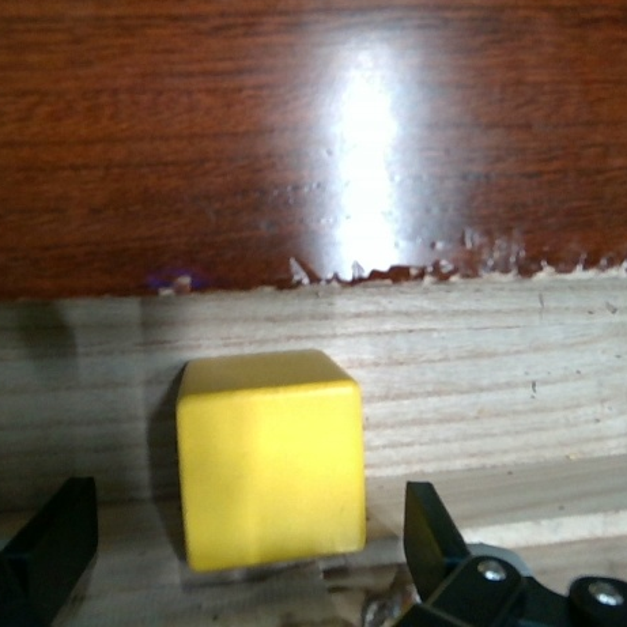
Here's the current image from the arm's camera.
What's the range from the camera to the yellow block? -> 14.3 cm
Determine the physical width of the yellow block. -> 5.1 cm
